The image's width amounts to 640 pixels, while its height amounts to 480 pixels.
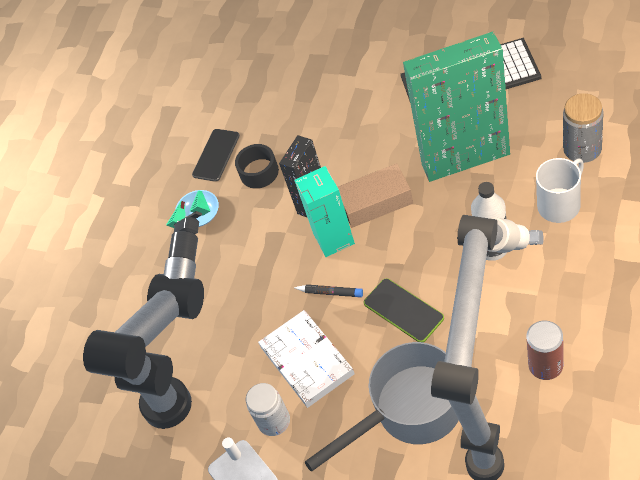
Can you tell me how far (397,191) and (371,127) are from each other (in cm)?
24.3

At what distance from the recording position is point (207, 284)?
91.37 inches

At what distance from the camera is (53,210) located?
2521mm

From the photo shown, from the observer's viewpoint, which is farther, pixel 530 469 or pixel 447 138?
pixel 447 138

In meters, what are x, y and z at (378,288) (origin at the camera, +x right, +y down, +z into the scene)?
(0.121, 0.100, 2.224)

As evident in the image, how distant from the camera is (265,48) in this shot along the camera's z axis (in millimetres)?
2683

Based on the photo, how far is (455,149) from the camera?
2.293m

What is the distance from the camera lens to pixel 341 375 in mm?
2109

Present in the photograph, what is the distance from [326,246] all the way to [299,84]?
1.670 feet

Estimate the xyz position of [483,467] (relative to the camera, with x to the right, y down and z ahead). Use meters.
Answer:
(0.294, 0.409, 1.933)

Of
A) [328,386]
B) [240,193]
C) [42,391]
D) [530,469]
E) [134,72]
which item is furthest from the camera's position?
[134,72]

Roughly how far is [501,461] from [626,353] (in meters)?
0.333

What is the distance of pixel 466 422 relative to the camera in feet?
5.573

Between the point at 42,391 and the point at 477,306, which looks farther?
the point at 42,391

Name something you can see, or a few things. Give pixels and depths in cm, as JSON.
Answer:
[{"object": "jar", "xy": [582, 127], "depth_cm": 220.8}]

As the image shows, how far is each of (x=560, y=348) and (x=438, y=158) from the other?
1.756 ft

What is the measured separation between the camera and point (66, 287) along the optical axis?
238.9 centimetres

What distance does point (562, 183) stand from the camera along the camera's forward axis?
2264 millimetres
